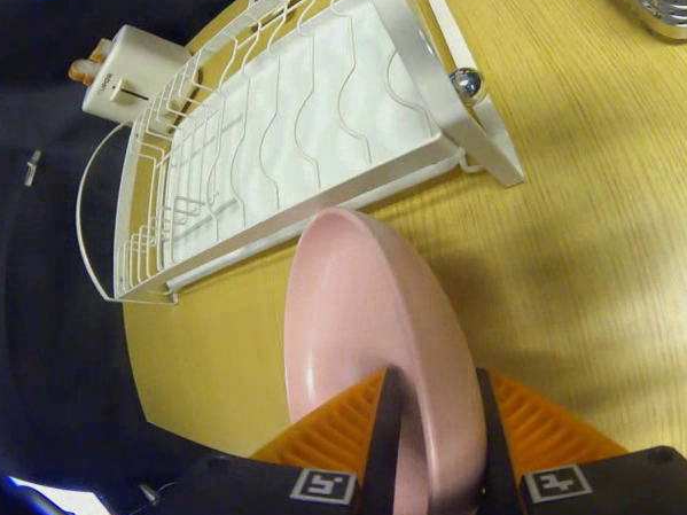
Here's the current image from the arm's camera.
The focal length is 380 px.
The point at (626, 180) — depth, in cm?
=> The point at (626, 180) sits about 14 cm away.
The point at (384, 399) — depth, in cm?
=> The point at (384, 399) sits about 12 cm away.
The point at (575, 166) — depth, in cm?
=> The point at (575, 166) sits about 16 cm away.
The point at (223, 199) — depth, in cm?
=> The point at (223, 199) sits about 36 cm away.
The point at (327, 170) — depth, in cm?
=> The point at (327, 170) sits about 27 cm away.
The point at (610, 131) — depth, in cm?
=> The point at (610, 131) sits about 15 cm away.
